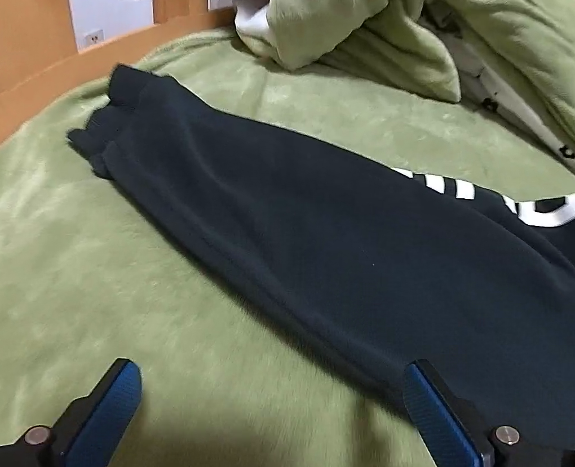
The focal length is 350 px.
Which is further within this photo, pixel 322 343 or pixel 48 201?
pixel 48 201

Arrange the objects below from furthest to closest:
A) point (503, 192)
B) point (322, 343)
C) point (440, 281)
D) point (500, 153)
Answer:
1. point (500, 153)
2. point (503, 192)
3. point (440, 281)
4. point (322, 343)

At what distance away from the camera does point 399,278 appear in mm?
168

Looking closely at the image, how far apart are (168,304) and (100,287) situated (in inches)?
1.57

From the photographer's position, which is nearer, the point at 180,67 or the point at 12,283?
the point at 12,283

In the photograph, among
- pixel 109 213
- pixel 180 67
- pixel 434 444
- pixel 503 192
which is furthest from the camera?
pixel 180 67

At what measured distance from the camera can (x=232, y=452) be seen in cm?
11.4

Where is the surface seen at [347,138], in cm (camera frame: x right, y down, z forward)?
(5.1, -8.0, 28.4)

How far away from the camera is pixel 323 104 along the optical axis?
1.082ft

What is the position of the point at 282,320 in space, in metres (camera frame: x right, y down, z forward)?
(-0.002, 0.039, 0.153)

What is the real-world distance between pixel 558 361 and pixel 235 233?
19.0 centimetres

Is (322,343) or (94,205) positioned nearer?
(322,343)

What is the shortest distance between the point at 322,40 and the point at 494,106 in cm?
23.8

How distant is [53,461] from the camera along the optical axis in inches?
2.09

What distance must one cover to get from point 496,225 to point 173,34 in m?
0.456

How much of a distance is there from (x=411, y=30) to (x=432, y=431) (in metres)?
0.403

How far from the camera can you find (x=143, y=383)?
12.9 cm

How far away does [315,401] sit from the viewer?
0.132 meters

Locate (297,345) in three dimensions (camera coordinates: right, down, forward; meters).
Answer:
(0.005, 0.050, 0.151)

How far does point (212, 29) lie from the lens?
1.552 feet

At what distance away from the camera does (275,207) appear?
0.196 meters

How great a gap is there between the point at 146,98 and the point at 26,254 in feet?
0.482

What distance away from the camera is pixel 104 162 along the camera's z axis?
0.729 feet
